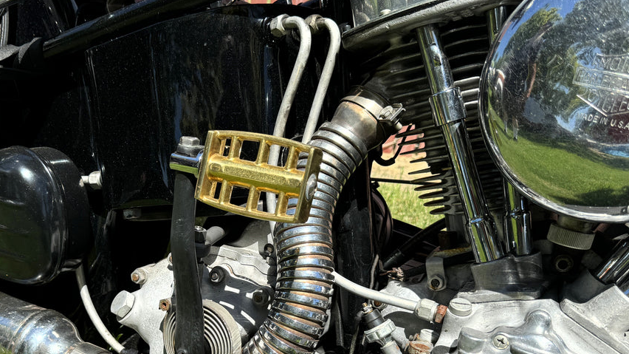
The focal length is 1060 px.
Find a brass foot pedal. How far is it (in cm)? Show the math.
Pixel: (256, 175)
Endpoints: (199, 165), (315, 185)
Size in the image = √((315 - 199)² + (185 - 165)²) = 118 px
Physical size ≈ 9.6 cm
Distance from the camera = focal length × physical size / size in the image = 1060 × 9.6 / 118 = 86.2 cm
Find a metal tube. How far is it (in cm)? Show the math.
Pixel: (511, 197)
Endpoints: (495, 8), (521, 255)
Size in the image = √((521 - 495)² + (255 - 8)²) = 248 px
Physical size ≈ 21.3 cm
Distance from the camera = focal length × physical size / size in the image = 1060 × 21.3 / 248 = 91.0 cm
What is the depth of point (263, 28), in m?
0.967
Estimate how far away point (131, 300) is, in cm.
108.1
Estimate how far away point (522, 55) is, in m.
0.819
